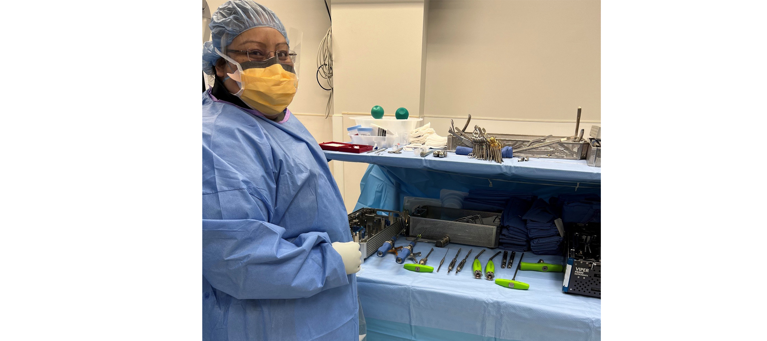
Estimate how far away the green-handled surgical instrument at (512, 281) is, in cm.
166.0
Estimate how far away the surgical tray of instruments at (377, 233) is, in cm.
218.6
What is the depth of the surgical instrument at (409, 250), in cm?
193.2
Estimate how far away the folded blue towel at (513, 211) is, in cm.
208.8
